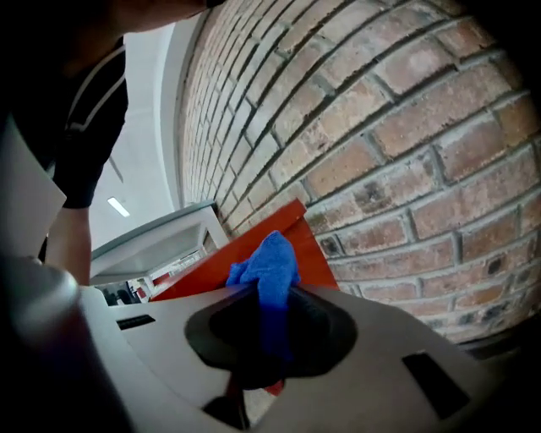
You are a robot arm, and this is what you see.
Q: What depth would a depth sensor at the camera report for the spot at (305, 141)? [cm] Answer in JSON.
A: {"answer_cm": 19.1}
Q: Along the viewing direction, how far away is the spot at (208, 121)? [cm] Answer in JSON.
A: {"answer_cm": 38.3}
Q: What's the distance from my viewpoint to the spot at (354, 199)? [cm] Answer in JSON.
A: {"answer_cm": 17.2}
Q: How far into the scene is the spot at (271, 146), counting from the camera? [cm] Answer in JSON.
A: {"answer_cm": 24.2}
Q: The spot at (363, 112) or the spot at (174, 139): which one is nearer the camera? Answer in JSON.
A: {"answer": "spot at (363, 112)"}
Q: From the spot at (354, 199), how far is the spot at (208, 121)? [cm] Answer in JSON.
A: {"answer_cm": 53.2}
